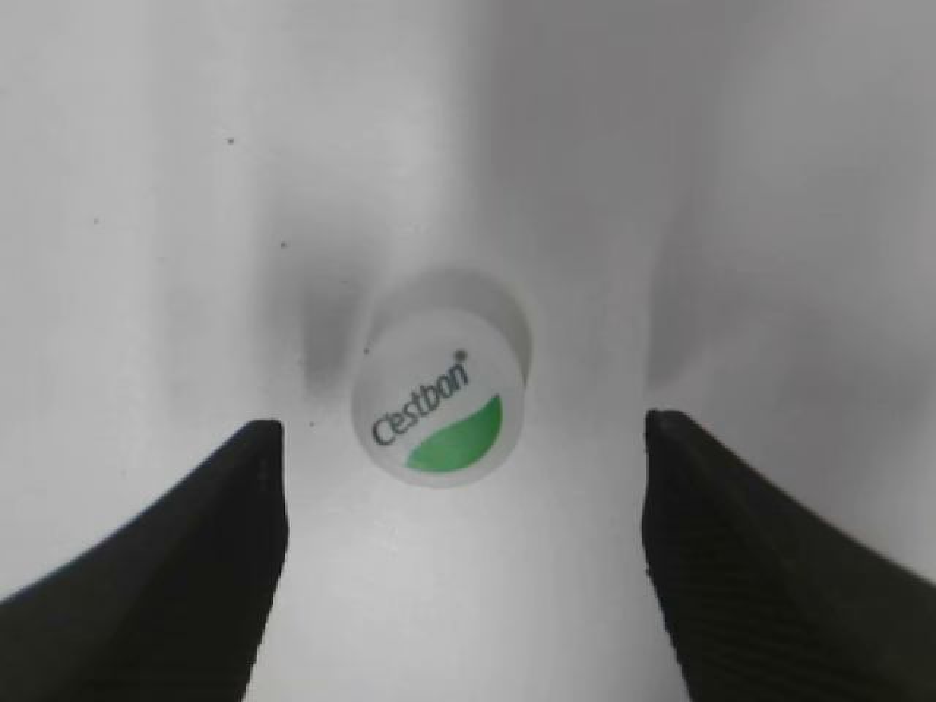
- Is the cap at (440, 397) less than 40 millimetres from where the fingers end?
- yes
